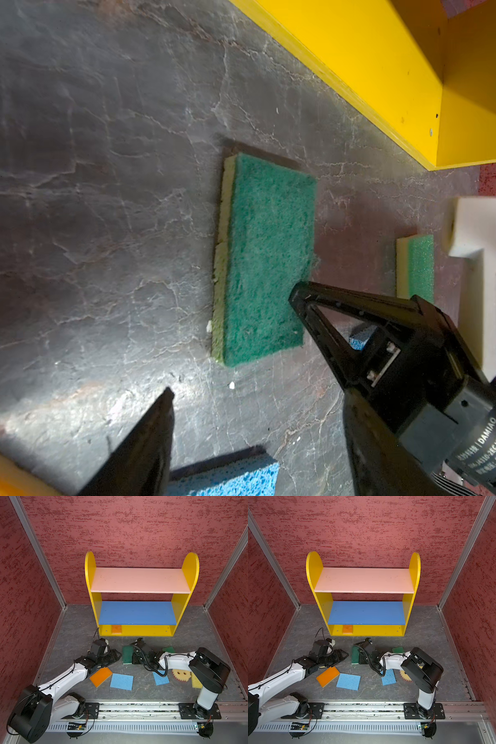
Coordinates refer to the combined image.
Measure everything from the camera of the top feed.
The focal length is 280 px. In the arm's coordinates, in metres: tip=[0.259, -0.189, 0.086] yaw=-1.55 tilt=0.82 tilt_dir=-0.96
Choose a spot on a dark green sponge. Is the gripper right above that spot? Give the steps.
Dark green sponge: at (264, 258)
Where the gripper would land: (160, 342)
Gap right in the picture: about 0.061 m
Gap up in the picture: about 0.041 m
Picture right, in the arm's axes = (cos(yaw), sin(yaw)) = (cos(-1.55), sin(-1.55)) = (0.021, -1.000)
Picture up, in the arm's axes = (-sin(yaw), cos(yaw)) = (1.000, 0.021)
Move = gap right * picture right + gap up * picture up = 0.061 * (0.021, -1.000) + 0.041 * (1.000, 0.021) = (0.042, -0.060) m
Target = tip + move = (0.259, -0.189) + (0.042, -0.060) = (0.301, -0.249) m
Distance to move = sqrt(0.042^2 + (-0.060)^2) = 0.073 m
Lined up (within 0.02 m)? 0.073 >= 0.02, so no
